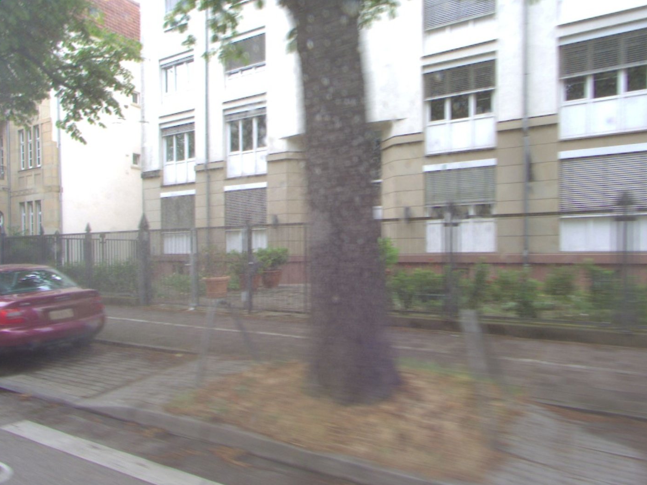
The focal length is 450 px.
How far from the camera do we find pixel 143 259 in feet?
39.2

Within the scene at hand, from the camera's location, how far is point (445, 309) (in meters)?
7.99

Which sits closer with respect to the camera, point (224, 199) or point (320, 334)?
point (320, 334)

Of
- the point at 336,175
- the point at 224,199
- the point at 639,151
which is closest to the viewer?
the point at 336,175

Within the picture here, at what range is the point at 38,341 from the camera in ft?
20.8

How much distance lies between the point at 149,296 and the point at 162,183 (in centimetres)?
962

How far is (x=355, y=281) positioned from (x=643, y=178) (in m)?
10.9

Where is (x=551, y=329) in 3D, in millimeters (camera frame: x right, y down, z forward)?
(3538, 1303, 7023)

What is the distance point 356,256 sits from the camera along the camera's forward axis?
3935 millimetres

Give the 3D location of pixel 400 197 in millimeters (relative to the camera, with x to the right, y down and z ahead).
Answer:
(2479, -1378, 14571)

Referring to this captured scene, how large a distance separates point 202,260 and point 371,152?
1029 cm

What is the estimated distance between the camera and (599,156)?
1193 cm

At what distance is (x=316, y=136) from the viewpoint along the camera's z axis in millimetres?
4059

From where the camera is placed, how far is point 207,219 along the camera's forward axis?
18.8 m

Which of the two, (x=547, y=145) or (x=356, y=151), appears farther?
(x=547, y=145)

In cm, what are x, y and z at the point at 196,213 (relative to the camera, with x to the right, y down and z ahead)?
(-539, -116, 1923)

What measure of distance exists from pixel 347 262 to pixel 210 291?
32.9ft

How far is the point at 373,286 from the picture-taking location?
3977mm

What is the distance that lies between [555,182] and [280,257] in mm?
8694

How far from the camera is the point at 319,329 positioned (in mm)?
8221

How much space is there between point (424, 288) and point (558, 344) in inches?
98.5

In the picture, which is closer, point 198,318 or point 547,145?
point 198,318

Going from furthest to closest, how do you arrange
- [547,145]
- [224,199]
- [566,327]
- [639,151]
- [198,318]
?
[224,199]
[547,145]
[639,151]
[198,318]
[566,327]
